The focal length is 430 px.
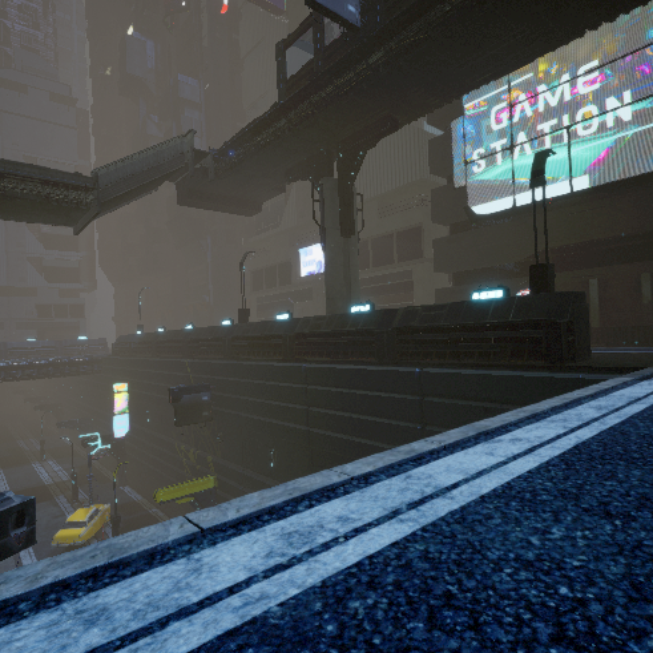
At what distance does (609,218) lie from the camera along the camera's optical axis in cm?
1975

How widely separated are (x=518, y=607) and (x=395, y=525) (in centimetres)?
82

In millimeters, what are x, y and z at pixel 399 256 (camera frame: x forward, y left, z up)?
(33939, -5624, 5501)

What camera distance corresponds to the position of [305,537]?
2332 mm

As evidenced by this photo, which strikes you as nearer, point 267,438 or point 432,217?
point 267,438

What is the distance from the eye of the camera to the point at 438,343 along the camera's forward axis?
48.4ft

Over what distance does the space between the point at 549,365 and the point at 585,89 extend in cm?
1532

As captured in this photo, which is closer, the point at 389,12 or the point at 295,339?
the point at 389,12

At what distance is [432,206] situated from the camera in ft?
86.3

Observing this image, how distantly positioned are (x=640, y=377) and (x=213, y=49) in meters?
63.6

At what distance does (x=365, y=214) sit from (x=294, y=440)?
22.8 m

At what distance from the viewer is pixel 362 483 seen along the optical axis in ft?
10.6

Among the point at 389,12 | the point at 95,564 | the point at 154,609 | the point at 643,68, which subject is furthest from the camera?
the point at 643,68

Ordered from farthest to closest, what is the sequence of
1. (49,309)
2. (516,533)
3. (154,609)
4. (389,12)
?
1. (49,309)
2. (389,12)
3. (516,533)
4. (154,609)

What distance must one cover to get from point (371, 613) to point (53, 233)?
300ft

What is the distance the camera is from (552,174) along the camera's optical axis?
21.2 m

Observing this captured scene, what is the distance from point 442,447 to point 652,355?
12.9 metres

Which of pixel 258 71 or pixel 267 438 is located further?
pixel 258 71

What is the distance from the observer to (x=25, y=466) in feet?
149

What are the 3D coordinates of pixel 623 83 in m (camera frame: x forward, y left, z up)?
(19.09, -12.50, 10.31)

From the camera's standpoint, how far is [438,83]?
1777 cm

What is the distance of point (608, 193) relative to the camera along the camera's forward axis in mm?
19752

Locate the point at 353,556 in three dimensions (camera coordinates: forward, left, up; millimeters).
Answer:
(2127, -127, -1156)
